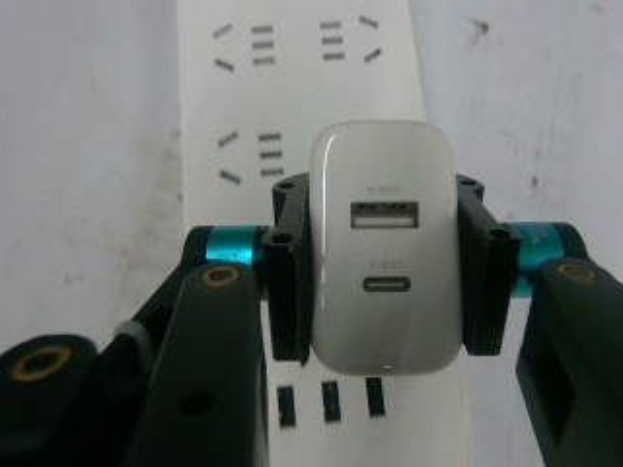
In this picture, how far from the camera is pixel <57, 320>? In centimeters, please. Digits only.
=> 16.8
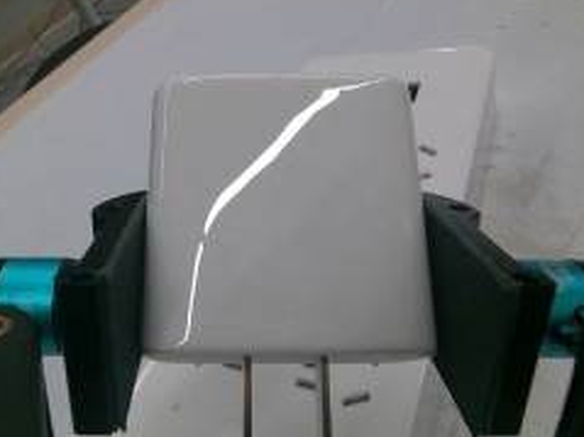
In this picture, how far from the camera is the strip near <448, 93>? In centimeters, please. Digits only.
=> 21.8
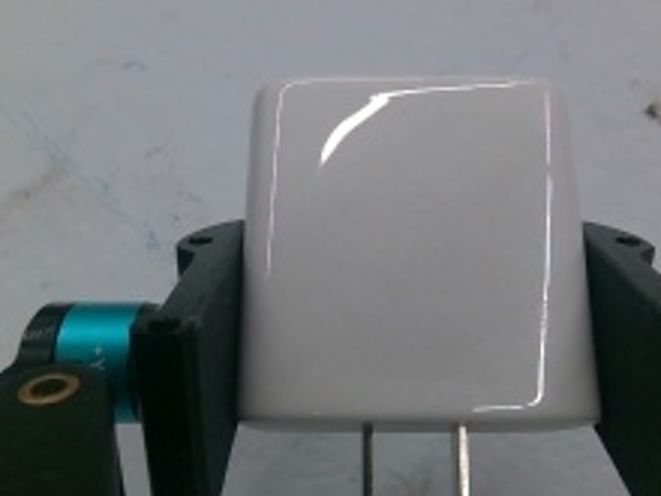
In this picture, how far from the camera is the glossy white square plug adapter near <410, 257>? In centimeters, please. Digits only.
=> 7.5
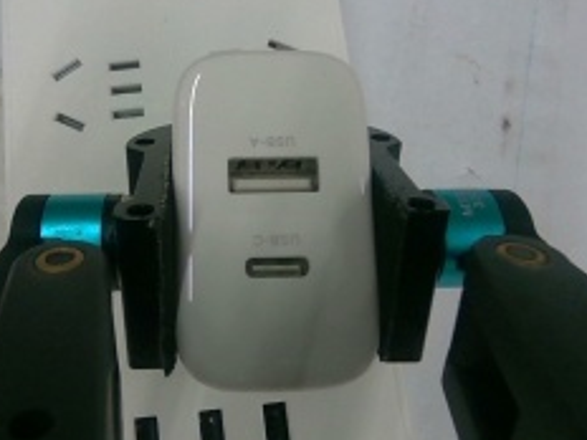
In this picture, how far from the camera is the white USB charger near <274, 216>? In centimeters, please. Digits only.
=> 9.4
